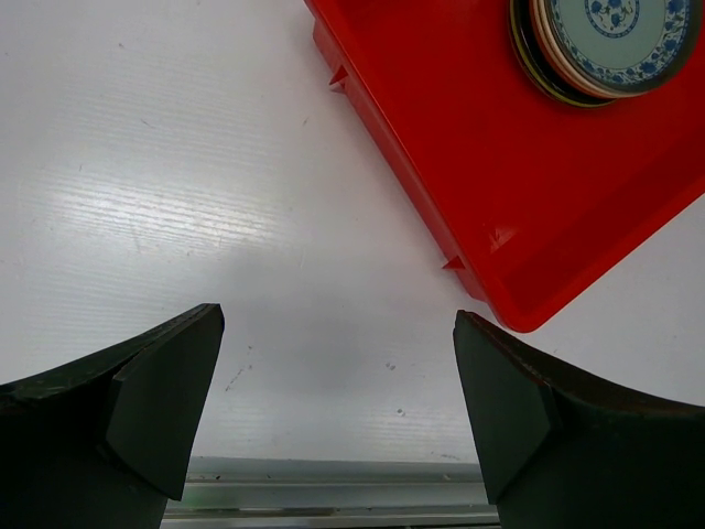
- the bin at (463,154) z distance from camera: 370 mm
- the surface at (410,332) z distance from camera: 368 mm
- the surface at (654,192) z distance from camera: 369 mm
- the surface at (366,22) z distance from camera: 343 mm
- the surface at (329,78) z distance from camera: 343 mm
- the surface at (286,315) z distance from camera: 341 mm
